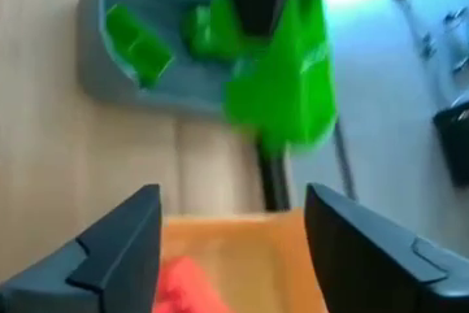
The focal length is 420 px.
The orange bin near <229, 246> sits 11 in from the gripper's fingertips.
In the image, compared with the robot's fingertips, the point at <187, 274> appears lower.
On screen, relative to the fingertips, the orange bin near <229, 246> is lower.
